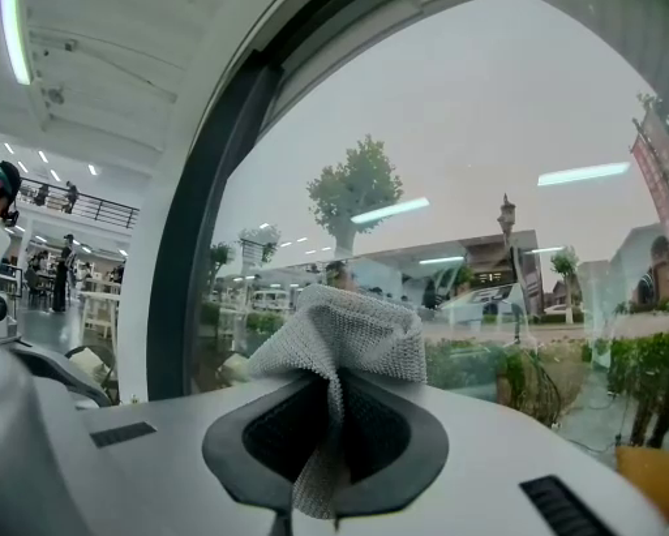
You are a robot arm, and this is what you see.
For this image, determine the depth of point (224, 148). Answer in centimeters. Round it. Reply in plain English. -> It's 67 centimeters away.
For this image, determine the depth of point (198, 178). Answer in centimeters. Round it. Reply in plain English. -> About 60 centimeters from the camera.
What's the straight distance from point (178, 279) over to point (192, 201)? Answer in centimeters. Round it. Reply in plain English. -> I get 27 centimeters.
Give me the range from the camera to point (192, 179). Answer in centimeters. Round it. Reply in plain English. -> It's roughly 58 centimeters from the lens.
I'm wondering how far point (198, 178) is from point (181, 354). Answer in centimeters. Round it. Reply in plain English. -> Around 61 centimeters, point to point.
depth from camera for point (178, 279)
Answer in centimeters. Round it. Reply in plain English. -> Around 53 centimeters.
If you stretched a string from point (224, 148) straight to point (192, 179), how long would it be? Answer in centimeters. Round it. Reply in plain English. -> Best guess: 20 centimeters.
